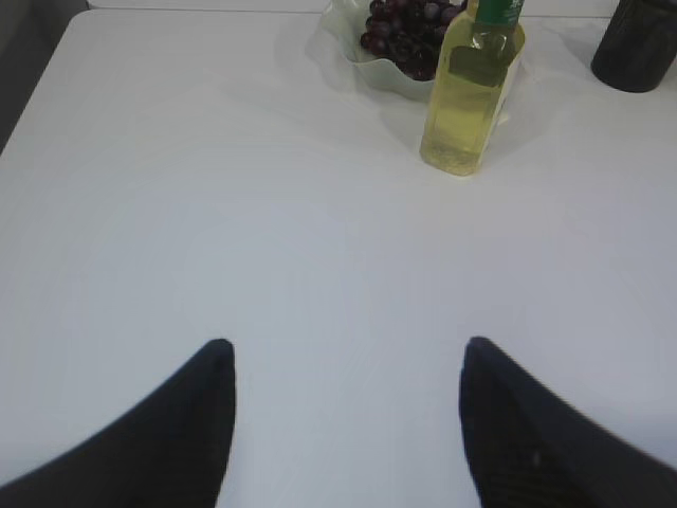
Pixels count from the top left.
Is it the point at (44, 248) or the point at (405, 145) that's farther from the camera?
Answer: the point at (405, 145)
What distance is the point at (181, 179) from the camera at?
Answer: 48.0 centimetres
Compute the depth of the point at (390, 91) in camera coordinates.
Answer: 57.6 centimetres
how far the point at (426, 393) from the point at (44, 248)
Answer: 32.0 centimetres
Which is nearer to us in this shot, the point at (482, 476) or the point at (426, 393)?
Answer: the point at (482, 476)
